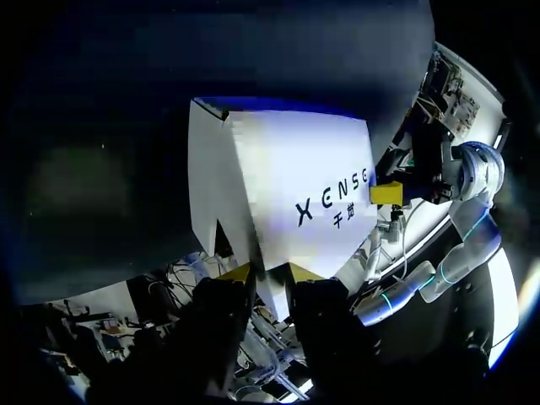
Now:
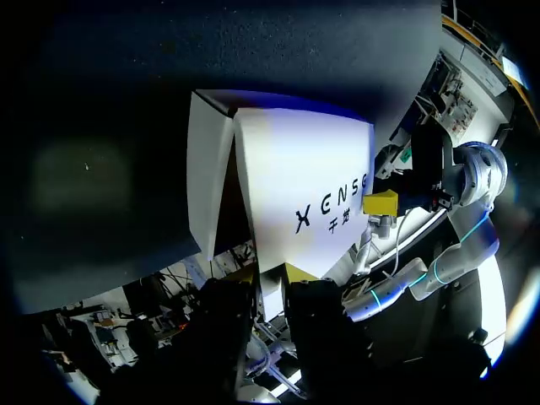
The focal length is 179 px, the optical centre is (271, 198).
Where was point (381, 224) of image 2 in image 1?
[391, 229]
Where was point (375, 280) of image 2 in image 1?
[386, 285]
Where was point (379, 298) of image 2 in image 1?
[390, 301]
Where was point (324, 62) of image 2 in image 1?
[311, 60]
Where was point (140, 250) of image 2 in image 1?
[142, 243]
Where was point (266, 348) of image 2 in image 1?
[275, 355]
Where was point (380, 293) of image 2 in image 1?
[391, 296]
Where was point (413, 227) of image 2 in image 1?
[422, 233]
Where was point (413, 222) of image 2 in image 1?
[421, 228]
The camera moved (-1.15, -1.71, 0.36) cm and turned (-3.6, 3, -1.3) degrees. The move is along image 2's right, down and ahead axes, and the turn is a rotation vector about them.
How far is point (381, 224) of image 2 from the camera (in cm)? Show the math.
In image 1: (391, 229)
Lens distortion: too large to triangulate
Estimated depth ~ 126.4 cm
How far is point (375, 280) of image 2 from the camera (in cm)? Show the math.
In image 1: (386, 285)
Lens distortion: too large to triangulate
Estimated depth ~ 435.2 cm
